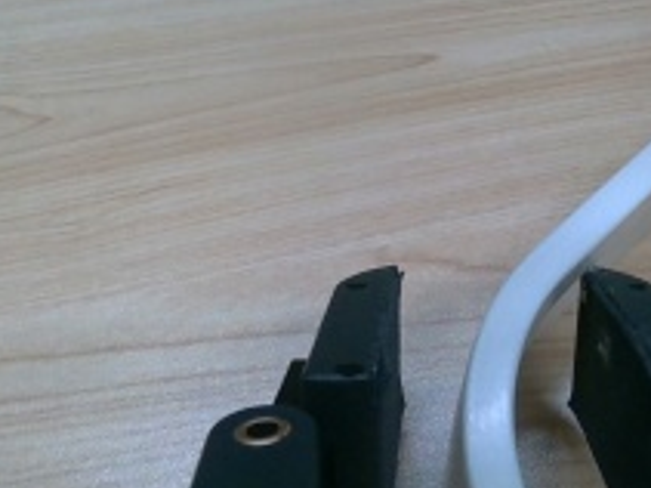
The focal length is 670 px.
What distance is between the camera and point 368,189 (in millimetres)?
143

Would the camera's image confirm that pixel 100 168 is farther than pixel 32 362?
Yes

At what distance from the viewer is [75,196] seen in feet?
0.496

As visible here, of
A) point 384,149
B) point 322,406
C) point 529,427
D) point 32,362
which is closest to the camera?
point 322,406

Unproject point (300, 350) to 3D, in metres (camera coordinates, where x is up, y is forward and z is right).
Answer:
(-0.019, 0.122, -0.004)

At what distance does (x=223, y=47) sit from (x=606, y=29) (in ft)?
0.321

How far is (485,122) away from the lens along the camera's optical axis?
152 mm

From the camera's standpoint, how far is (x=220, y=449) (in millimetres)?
68

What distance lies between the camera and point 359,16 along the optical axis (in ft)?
0.590

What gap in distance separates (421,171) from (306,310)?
4.1cm

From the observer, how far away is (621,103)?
0.496 ft

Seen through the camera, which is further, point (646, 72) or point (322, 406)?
point (646, 72)

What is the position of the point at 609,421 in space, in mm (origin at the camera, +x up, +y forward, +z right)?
(-22, 78, 35)

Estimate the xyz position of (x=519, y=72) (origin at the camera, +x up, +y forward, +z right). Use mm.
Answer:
(42, 161, 48)

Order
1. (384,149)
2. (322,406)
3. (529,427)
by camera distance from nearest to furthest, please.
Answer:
1. (322,406)
2. (529,427)
3. (384,149)

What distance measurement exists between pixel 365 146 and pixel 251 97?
32 mm

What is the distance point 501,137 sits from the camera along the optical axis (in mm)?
148

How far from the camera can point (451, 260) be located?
130mm

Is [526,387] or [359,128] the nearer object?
[526,387]

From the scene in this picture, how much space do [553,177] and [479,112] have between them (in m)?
0.025

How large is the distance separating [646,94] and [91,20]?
5.61 inches

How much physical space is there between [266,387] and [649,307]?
0.067m

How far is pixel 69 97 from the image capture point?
0.171 m
